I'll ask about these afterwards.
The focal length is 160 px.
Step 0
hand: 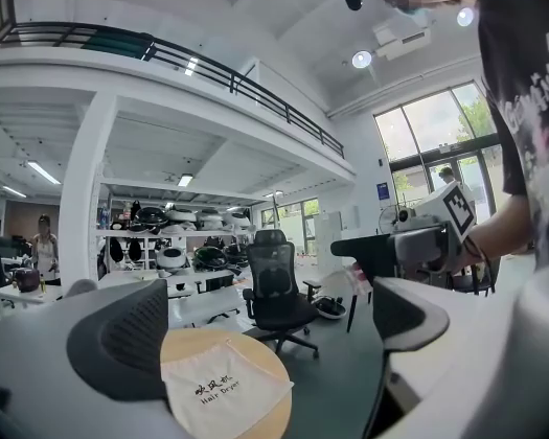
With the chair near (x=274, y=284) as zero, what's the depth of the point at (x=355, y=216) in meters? Roughly 2.66 m farther from the camera.
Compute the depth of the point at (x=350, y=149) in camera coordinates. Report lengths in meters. That's 4.43 m.
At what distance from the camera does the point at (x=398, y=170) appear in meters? Somewhere near 3.60 m.
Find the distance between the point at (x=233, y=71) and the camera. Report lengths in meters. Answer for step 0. Depth: 1.90 m.
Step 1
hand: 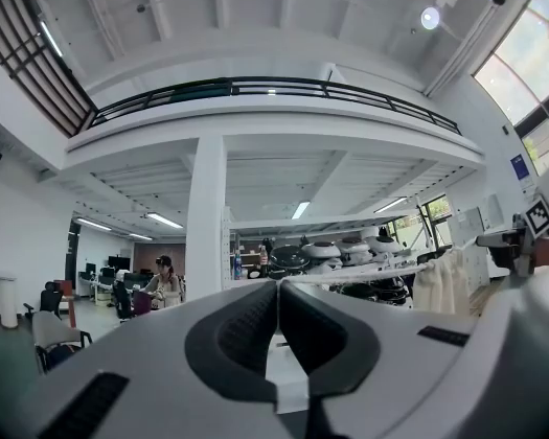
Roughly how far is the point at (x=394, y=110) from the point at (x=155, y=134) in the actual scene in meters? About 3.42 m apart.
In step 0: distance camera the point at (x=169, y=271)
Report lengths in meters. Somewhere near 1.34 m.
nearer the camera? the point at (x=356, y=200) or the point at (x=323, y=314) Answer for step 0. The point at (x=323, y=314) is the nearer one.
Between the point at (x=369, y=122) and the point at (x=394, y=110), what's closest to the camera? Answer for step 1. Pretty sure it's the point at (x=369, y=122).
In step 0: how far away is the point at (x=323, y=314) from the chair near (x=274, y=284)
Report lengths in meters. Best guess: 0.80 m.
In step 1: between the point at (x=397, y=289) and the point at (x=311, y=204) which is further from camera I'd go with the point at (x=311, y=204).
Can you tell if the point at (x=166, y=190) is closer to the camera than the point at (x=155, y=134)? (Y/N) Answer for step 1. N
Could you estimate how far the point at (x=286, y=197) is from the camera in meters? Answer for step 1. Roughly 3.38 m.
